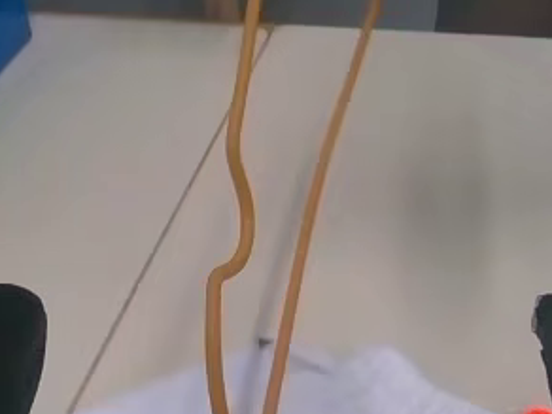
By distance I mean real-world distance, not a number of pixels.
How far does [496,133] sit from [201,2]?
0.369 m

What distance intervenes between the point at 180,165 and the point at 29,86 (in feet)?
0.633

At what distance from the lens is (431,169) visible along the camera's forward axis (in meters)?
0.477

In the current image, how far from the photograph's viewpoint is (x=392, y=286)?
396 mm

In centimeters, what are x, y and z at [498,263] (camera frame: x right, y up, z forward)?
(11.8, -3.1, 40.8)

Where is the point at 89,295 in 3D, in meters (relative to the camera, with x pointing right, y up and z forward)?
(-0.103, -0.049, 0.403)

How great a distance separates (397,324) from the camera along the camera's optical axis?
0.373 m

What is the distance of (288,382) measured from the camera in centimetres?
33.8

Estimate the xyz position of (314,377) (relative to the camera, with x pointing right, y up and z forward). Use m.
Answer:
(0.017, -0.078, 0.340)

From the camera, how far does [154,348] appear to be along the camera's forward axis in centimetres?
36.8

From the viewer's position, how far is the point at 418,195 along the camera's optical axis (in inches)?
18.00

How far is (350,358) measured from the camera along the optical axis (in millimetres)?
353

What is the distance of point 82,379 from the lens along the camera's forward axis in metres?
0.355

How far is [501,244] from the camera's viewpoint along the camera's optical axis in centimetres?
42.1
